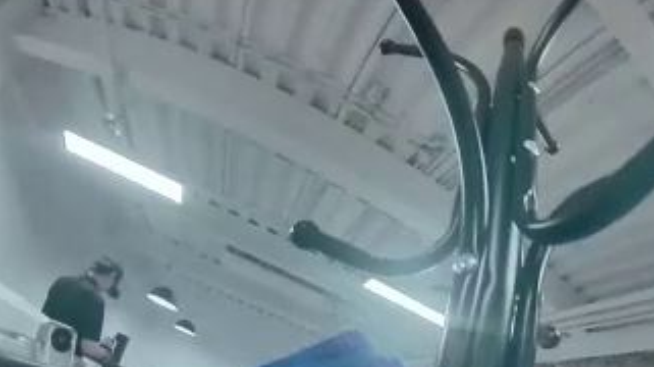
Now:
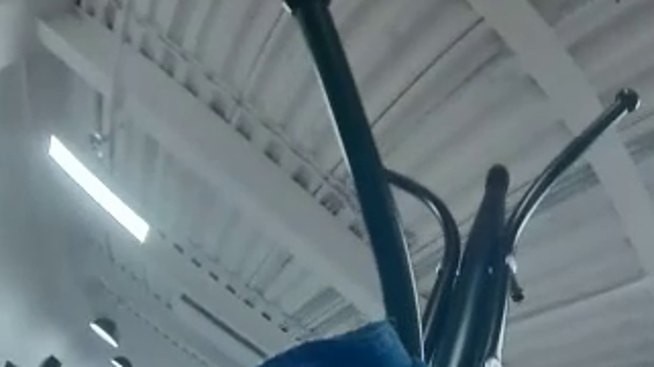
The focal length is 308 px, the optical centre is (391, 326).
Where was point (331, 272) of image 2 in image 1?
[368, 189]
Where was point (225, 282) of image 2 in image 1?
[265, 225]
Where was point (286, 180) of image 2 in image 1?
[305, 108]
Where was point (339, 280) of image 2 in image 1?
[378, 195]
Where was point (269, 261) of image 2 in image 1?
[305, 194]
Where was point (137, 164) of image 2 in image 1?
[153, 132]
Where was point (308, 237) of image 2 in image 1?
[339, 159]
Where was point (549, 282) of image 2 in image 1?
[591, 169]
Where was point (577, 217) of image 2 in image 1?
[612, 96]
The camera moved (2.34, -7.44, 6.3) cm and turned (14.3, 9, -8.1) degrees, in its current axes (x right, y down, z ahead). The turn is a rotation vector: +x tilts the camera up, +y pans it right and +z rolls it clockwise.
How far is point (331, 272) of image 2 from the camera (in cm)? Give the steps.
Match in image 1: (368, 189)
Lens distortion: too large to triangulate
Depth ≈ 200.1 cm
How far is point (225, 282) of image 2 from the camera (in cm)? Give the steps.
Match in image 1: (265, 225)
Lens distortion: too large to triangulate
Depth ≈ 319.3 cm
